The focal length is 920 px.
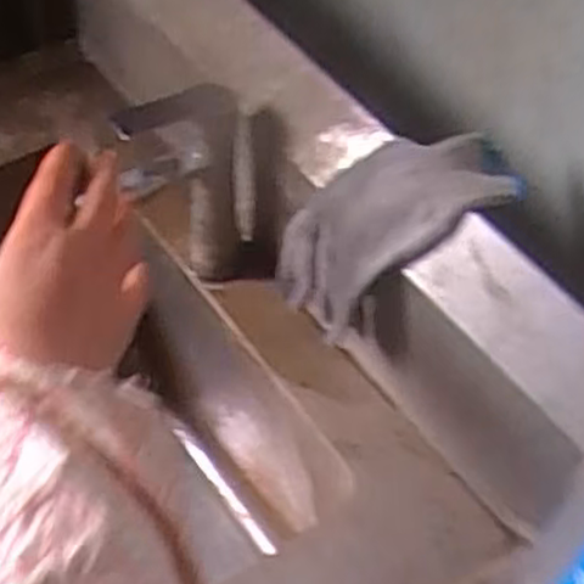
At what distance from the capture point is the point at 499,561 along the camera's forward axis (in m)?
0.554

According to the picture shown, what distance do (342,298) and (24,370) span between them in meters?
0.251

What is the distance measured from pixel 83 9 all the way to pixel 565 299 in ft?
1.656

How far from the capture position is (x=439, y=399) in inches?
23.99

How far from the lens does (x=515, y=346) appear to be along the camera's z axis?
498 millimetres

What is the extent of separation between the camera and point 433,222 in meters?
0.528

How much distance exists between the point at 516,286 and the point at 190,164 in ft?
0.782

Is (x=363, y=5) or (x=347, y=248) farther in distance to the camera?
(x=363, y=5)

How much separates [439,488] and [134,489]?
291 mm

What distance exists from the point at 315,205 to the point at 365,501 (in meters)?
0.195

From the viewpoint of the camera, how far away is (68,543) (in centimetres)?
31.7

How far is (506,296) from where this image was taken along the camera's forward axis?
0.507 meters

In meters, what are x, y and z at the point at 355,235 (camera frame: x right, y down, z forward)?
(0.039, -0.034, 0.559)

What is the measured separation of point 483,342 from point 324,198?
13.6 cm

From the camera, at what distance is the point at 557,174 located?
1.895ft

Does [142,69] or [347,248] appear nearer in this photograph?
[347,248]

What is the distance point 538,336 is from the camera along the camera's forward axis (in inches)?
19.39

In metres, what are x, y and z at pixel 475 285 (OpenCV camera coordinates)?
(0.103, -0.004, 0.516)

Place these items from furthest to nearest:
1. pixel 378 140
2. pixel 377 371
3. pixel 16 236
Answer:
1. pixel 377 371
2. pixel 378 140
3. pixel 16 236

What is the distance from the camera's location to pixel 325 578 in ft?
1.831

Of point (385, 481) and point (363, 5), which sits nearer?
point (385, 481)

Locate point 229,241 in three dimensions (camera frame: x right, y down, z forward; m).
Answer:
(-0.046, -0.037, 0.676)

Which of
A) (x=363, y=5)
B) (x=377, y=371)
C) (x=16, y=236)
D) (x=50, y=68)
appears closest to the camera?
(x=16, y=236)
